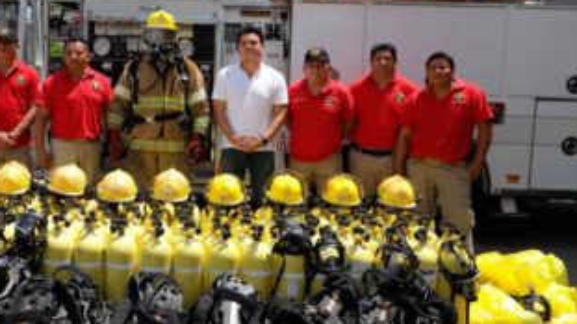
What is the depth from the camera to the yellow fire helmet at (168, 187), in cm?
487.9
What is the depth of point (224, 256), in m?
4.39
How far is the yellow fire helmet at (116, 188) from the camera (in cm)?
481.2
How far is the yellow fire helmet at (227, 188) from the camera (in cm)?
482.8
